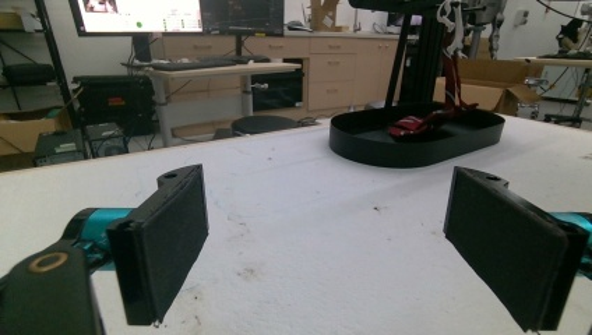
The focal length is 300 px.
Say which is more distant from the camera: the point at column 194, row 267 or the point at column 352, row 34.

The point at column 352, row 34

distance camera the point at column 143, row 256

Around 0.06 metres

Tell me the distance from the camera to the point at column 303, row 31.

Around 2.44 metres

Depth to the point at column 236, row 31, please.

Around 1.82 metres

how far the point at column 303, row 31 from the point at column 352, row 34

Around 0.50 metres

